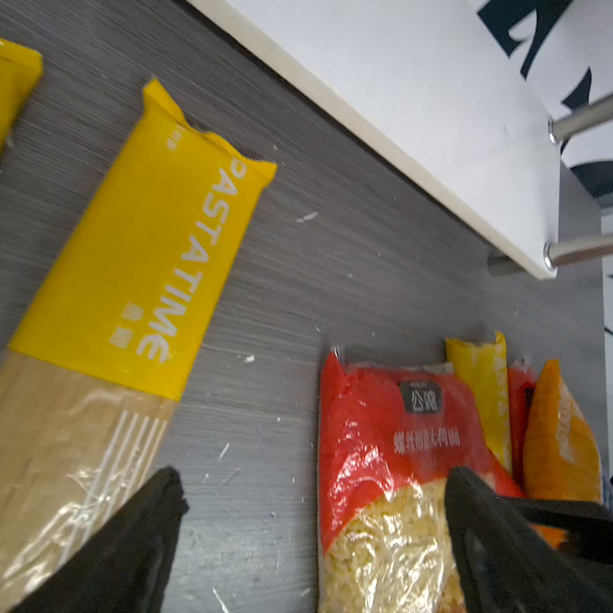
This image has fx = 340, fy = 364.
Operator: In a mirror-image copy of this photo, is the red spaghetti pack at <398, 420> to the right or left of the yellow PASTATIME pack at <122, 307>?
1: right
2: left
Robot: 2
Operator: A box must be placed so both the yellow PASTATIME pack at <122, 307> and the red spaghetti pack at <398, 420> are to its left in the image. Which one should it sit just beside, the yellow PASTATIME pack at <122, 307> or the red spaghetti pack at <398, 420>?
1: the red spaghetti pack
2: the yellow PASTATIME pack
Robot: 1
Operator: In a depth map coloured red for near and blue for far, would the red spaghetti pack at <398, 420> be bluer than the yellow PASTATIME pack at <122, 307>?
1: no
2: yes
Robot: 2
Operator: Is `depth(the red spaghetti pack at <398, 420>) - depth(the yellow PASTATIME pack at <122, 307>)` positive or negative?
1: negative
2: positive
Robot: 2
